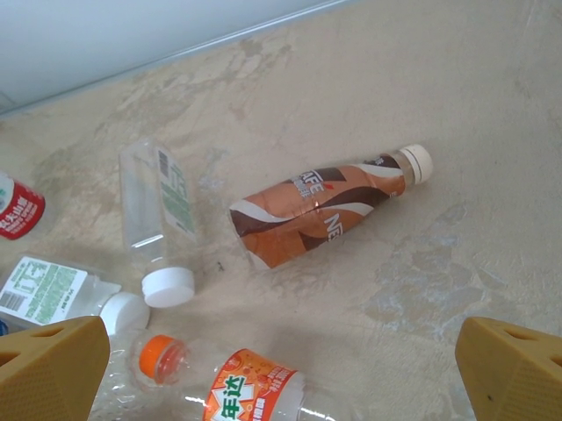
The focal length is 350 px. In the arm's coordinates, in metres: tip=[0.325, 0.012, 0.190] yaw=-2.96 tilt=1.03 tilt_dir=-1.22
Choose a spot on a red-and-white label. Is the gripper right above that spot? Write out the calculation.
Red-and-white label: pixel (22, 205)
Where the gripper would land: (354, 383)
Error right in the image ≈ -0.329 m
Error up in the image ≈ 0.173 m
Image right, in the arm's axes = (cos(yaw), sin(yaw)) = (cos(-2.96), sin(-2.96)) = (-0.984, -0.181)
Image up, in the arm's axes = (-sin(yaw), cos(yaw)) = (0.181, -0.984)
Move = error right × image right + error up × image up = -0.329 × (-0.984, -0.181) + 0.173 × (0.181, -0.984) = (0.355, -0.111) m
Target = tip + move = (0.325, 0.012) + (0.355, -0.111) = (0.680, -0.099) m
Distance to move = √(0.355² + (-0.111)²) = 0.372 m
Lined up (within 0.02 m)? 0.372 ≥ 0.02, so no
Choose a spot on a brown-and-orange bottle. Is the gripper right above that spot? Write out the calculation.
Brown-and-orange bottle: pixel (284, 221)
Where the gripper would land: (354, 383)
Error right in the image ≈ -0.032 m
Error up in the image ≈ 0.101 m
Image right, in the arm's axes = (cos(yaw), sin(yaw)) = (cos(-2.96), sin(-2.96)) = (-0.984, -0.181)
Image up, in the arm's axes = (-sin(yaw), cos(yaw)) = (0.181, -0.984)
Move = error right × image right + error up × image up = -0.032 × (-0.984, -0.181) + 0.101 × (0.181, -0.984) = (0.050, -0.094) m
Target = tip + move = (0.325, 0.012) + (0.050, -0.094) = (0.375, -0.082) m
Distance to move = √(0.050² + (-0.094)²) = 0.106 m
Lined up (within 0.02 m)? 0.106 ≥ 0.02, so no
